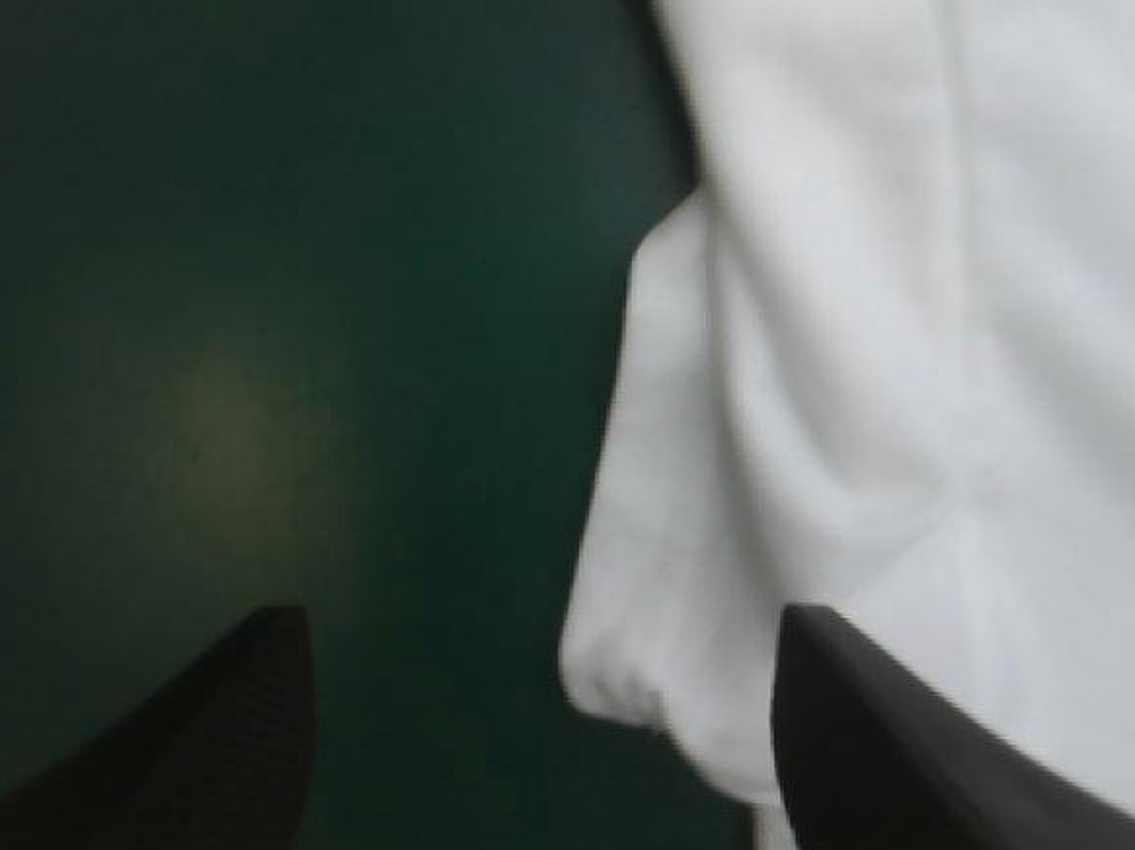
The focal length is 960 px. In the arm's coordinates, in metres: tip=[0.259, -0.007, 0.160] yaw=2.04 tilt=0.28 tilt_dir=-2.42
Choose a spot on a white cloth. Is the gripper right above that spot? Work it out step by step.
White cloth: at (892, 414)
Where the gripper would land: (573, 539)
Gap right in the picture ≈ 0.059 m
Gap up in the picture ≈ 0.025 m
Picture right, in the arm's axes = (cos(yaw), sin(yaw)) = (cos(2.04), sin(2.04)) = (-0.452, 0.892)
Picture up, in the arm's axes = (-sin(yaw), cos(yaw)) = (-0.892, -0.452)
Move = gap right × picture right + gap up × picture up = 0.059 × (-0.452, 0.892) + 0.025 × (-0.892, -0.452) = (-0.049, 0.041) m
New position = tip + move = (0.259, -0.007) + (-0.049, 0.041) = (0.210, 0.034) m
Length of the move = √((-0.049)² + 0.041²) = 0.064 m
Lined up (within 0.02 m)? 0.064 ≥ 0.02, so no
